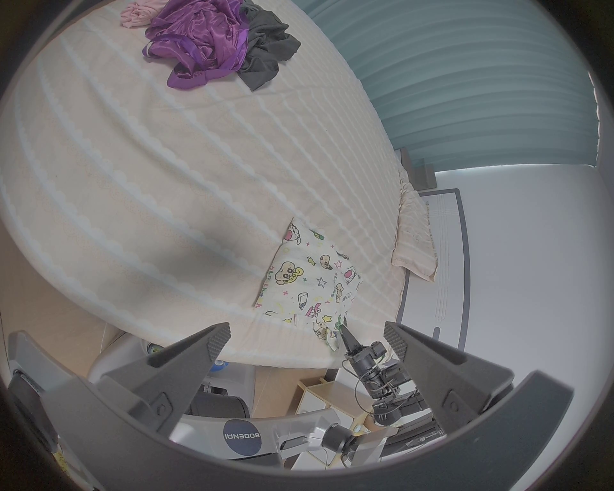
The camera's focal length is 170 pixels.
depth reading for pixel <421, 113> (cm):
95.8
depth separation pixel <245, 189> to pixel <295, 322> (cm):
6.0
farthest of pixel <234, 152> and pixel <427, 230>:
pixel <427, 230>
pixel <383, 125>/pixel <236, 303> farther from lens:
pixel <383, 125>
pixel <236, 303> distance from pixel <421, 113> (cm):
173.8
Distance (pixel <427, 230>, pixel <245, 189>) (cm):
129.5
